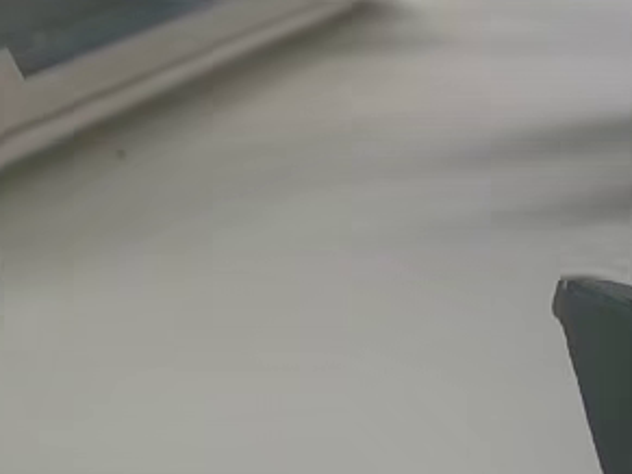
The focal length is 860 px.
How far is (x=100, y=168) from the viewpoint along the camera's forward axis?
0.289 m

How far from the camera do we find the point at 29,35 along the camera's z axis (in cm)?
23.8

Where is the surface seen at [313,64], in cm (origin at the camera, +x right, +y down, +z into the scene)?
(-0.2, -7.3, 36.6)

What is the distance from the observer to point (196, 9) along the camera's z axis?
29.3cm

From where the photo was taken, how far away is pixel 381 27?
1.306 feet

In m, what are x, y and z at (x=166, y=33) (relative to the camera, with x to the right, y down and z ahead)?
(-0.051, -0.069, 0.286)

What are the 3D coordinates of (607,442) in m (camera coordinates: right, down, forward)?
(0.030, 0.022, 0.094)

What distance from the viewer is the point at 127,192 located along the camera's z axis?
0.922 ft

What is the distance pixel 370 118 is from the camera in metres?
0.335

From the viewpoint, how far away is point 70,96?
0.860ft

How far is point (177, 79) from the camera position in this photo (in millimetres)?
300

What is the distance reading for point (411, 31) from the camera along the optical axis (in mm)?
397
